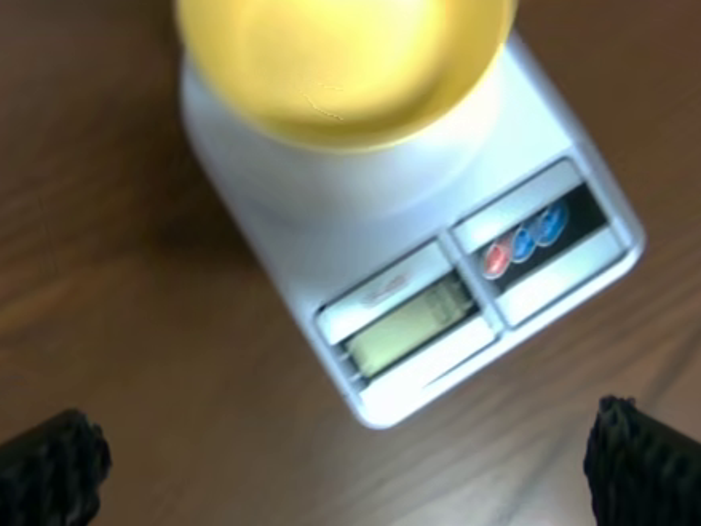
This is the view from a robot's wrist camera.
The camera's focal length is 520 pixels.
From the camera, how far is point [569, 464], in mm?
244

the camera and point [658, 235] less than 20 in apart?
Yep.

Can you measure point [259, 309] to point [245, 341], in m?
0.016

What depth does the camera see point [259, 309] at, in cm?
24.9

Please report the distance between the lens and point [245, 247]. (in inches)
9.9

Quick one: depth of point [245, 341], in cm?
24.7

